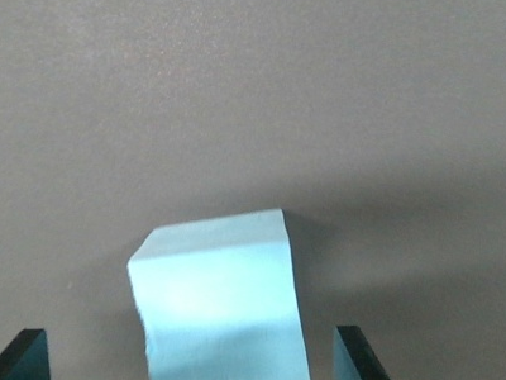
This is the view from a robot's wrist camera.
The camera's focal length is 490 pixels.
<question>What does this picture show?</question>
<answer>A pale blue, block-like object sits on a plain grey surface between the two fingers of a gripper.</answer>
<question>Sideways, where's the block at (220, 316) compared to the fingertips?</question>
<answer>right: 0.9 cm</answer>
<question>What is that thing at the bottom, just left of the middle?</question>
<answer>A pale blue, block-shaped object</answer>
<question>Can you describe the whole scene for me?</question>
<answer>A plain grey surface fills most of the view, with soft shadows falling across its lower part. Near the bottom is a light blue, boxy object with slightly uneven edges, partly cut off by the frame. The dark tips of a gripper's fingers show on either side of it.</answer>
